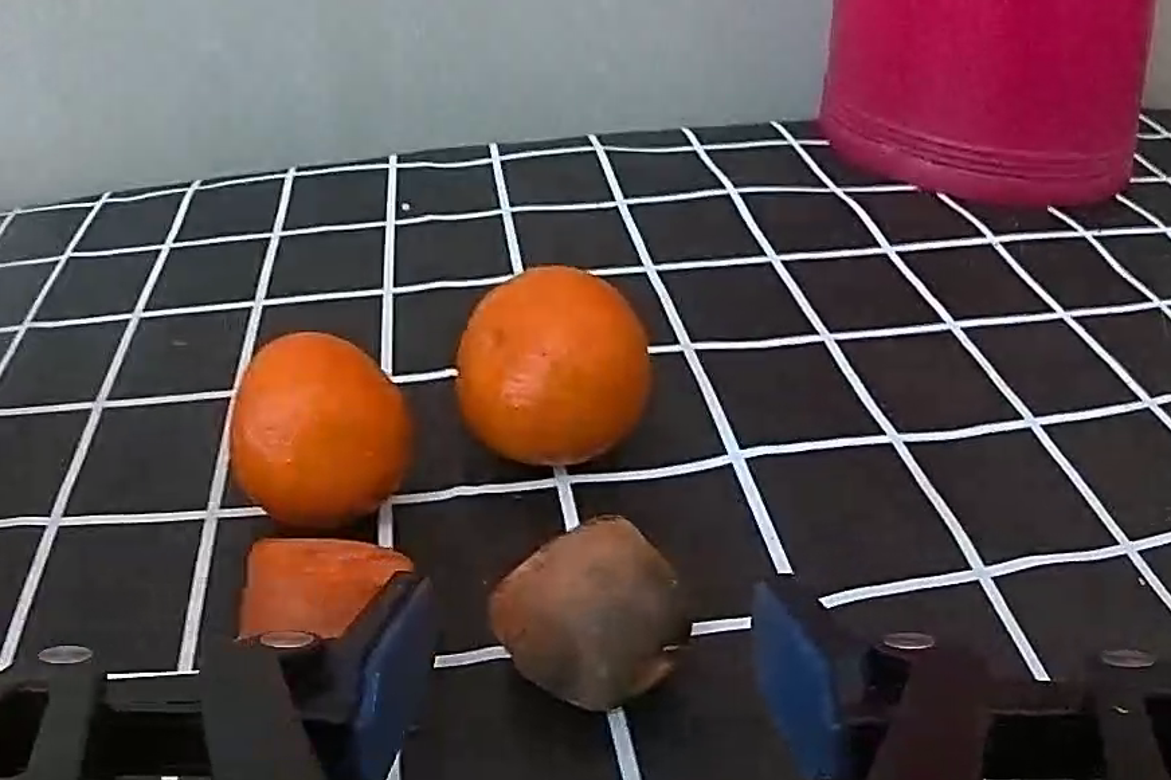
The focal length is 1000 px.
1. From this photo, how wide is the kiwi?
0.030 metres.
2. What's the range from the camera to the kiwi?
0.152 metres.
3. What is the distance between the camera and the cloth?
0.243 metres.
